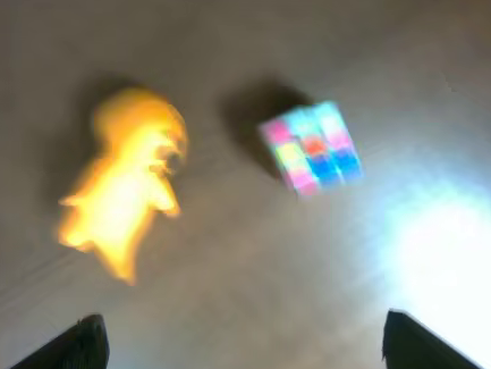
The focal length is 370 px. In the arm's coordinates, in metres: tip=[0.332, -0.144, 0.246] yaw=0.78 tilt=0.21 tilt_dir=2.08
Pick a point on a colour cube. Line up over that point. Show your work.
Colour cube: at (305, 135)
Spot straight below the gripper: (222, 173)
Error right in the picture ≈ 0.062 m
Error up in the picture ≈ 0.039 m
Picture right, in the arm's axes = (cos(yaw), sin(yaw)) = (cos(0.78), sin(0.78)) = (0.711, 0.703)
Picture up, in the arm's axes = (-sin(yaw), cos(yaw)) = (-0.703, 0.711)
Move = error right × picture right + error up × picture up = 0.062 × (0.711, 0.703) + 0.039 × (-0.703, 0.711) = (0.017, 0.071) m
New position = tip + move = (0.332, -0.144) + (0.017, 0.071) = (0.349, -0.073) m
Distance to move = √(0.017² + 0.071²) = 0.073 m
Already lined up (within 0.02 m)? 0.073 ≥ 0.02, so no
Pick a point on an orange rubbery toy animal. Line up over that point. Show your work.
Orange rubbery toy animal: at (124, 190)
Spot straight below the gripper: (222, 173)
Error right in the picture ≈ -0.079 m
Error up in the picture ≈ -0.005 m
Picture right, in the arm's axes = (cos(yaw), sin(yaw)) = (cos(0.78), sin(0.78)) = (0.711, 0.703)
Picture up, in the arm's axes = (-sin(yaw), cos(yaw)) = (-0.703, 0.711)
Move = error right × picture right + error up × picture up = -0.079 × (0.711, 0.703) + (-0.005) × (-0.703, 0.711) = (-0.053, -0.059) m
New position = tip + move = (0.332, -0.144) + (-0.053, -0.059) = (0.279, -0.203) m
Distance to move = √((-0.053)² + (-0.059)²) = 0.079 m
Already lined up (within 0.02 m)? 0.079 ≥ 0.02, so no
